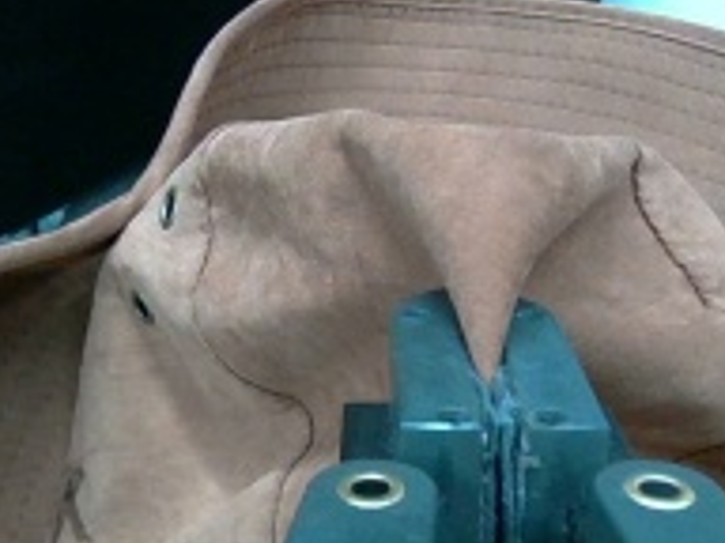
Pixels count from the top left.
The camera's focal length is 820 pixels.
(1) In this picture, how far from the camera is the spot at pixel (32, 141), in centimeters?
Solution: Around 133 cm
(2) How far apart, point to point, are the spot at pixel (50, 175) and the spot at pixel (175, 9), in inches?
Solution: Around 13 in
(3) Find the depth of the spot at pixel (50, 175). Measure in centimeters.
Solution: Around 139 cm
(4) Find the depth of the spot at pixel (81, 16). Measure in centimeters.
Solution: Around 127 cm
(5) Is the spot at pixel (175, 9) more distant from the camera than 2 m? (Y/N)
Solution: N
